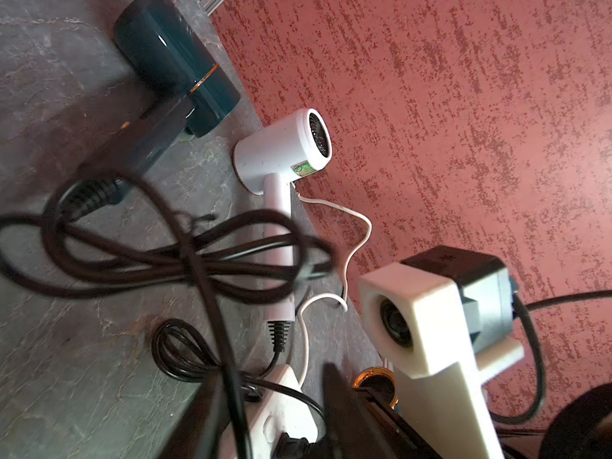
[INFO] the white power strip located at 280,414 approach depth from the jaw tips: 0.10 metres.
